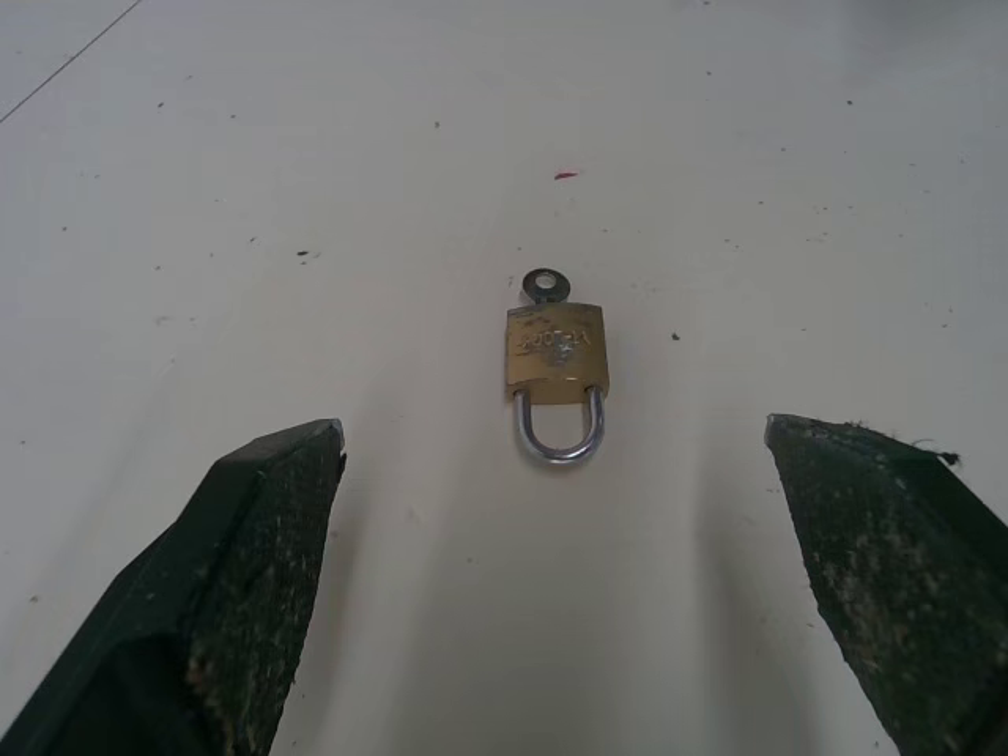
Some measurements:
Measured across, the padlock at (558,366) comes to 23 millimetres.
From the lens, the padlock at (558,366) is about 142 millimetres away.
